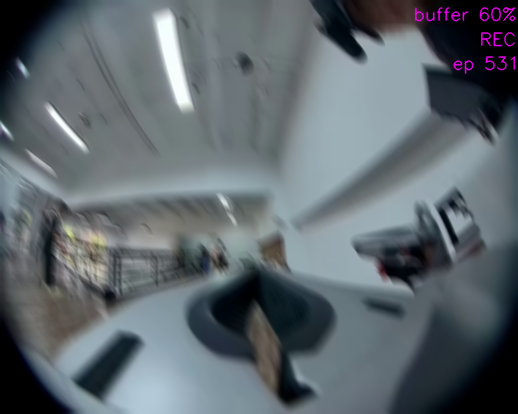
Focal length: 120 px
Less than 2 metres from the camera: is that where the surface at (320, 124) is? yes
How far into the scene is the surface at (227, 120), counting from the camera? about 1.98 metres
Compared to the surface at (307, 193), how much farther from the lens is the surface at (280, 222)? about 0.75 metres
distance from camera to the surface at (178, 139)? about 2.24 metres
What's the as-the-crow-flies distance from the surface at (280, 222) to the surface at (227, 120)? about 2.13 metres
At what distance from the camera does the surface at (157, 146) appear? about 2.29 metres
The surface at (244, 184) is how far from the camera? about 2.25 metres
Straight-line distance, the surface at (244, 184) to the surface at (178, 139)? about 1.88 metres
